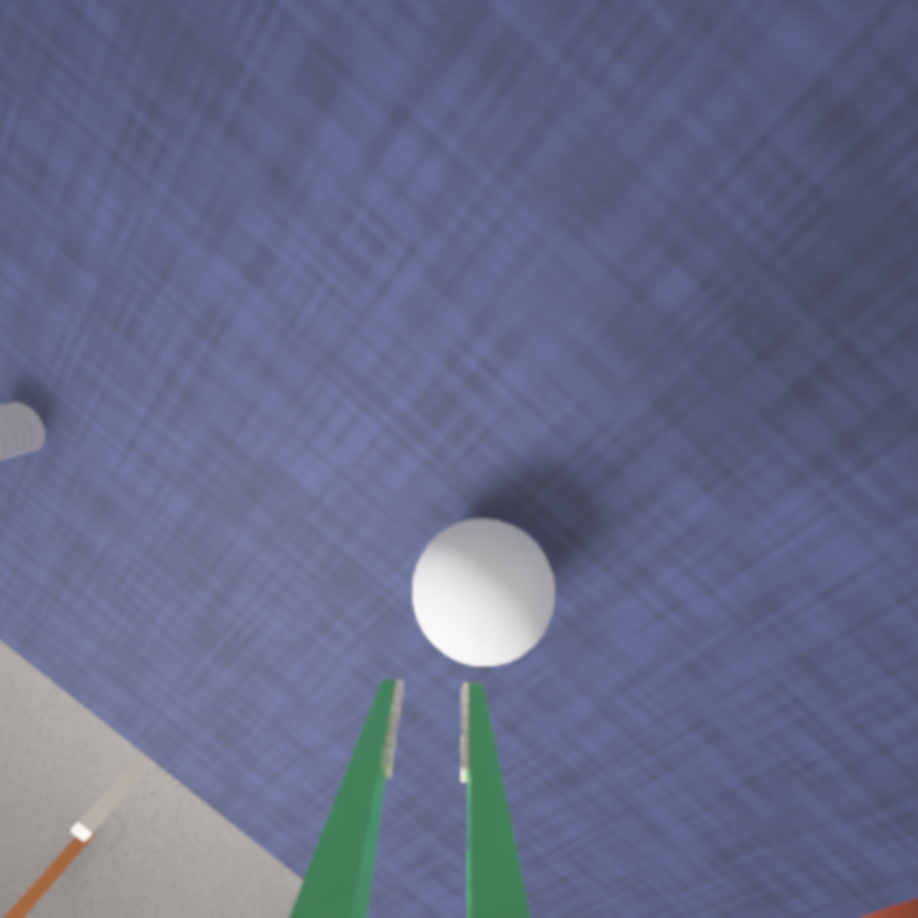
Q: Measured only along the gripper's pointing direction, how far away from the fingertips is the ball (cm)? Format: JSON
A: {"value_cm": 2.7}
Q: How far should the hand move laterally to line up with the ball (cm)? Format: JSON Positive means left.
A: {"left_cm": -1.1}
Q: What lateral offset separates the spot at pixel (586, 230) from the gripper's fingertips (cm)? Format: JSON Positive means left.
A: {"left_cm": -3.8}
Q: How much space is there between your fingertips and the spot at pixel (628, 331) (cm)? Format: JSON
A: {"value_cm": 10.5}
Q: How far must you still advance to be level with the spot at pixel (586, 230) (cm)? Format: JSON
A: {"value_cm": 7.4}
